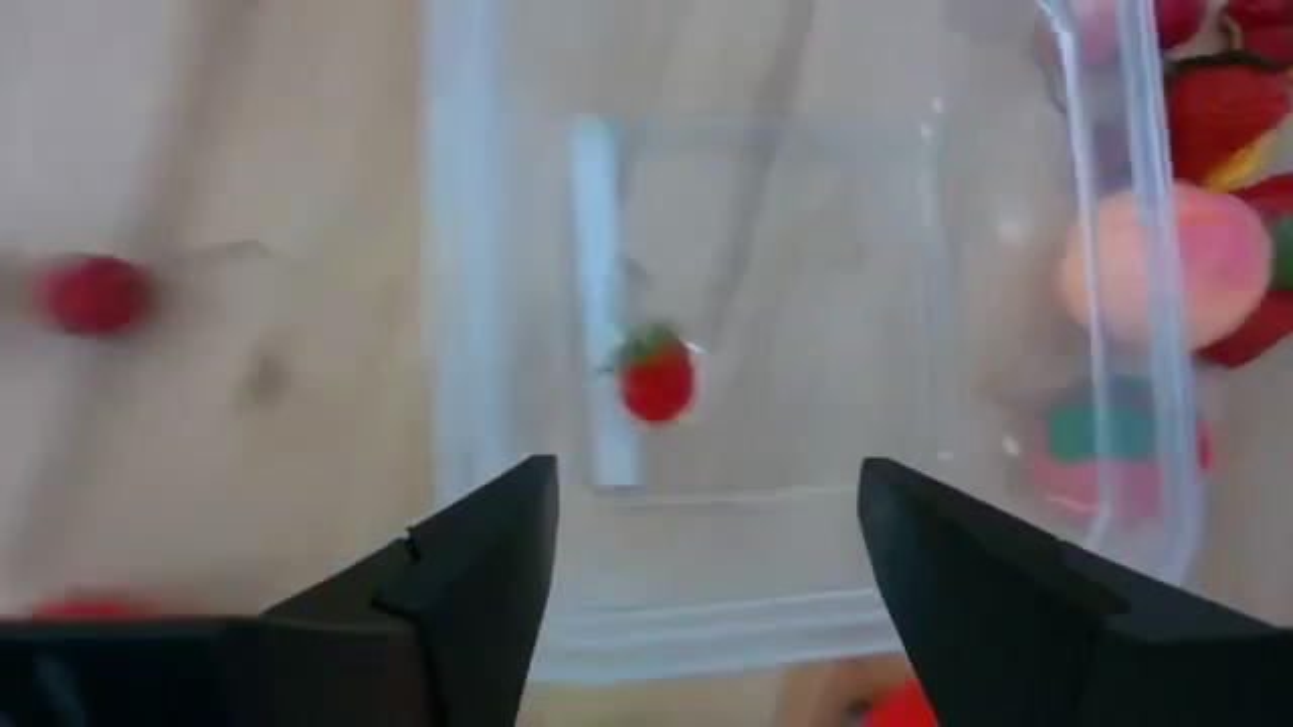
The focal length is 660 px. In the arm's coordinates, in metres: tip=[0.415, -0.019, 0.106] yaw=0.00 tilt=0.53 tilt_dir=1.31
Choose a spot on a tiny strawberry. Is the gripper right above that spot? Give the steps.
Tiny strawberry: pixel (655, 380)
Spot straight below the gripper: (640, 479)
Offset right in the image ≈ 0.001 m
Offset up in the image ≈ 0.028 m
Image right, in the arm's axes = (cos(yaw), sin(yaw)) = (cos(0.00), sin(0.00)) = (1.000, 0.000)
Image up, in the arm's axes = (-sin(yaw), cos(yaw)) = (0.000, 1.000)
Move = offset right * image right + offset up * image up = 0.001 * (1.000, 0.000) + 0.028 * (0.000, 1.000) = (0.001, 0.028) m
Goal = tip + move = (0.415, -0.019) + (0.001, 0.028) = (0.416, 0.009) m
Distance to move = sqrt(0.001^2 + 0.028^2) = 0.028 m
Lined up (within 0.02 m)? 0.028 >= 0.02, so no
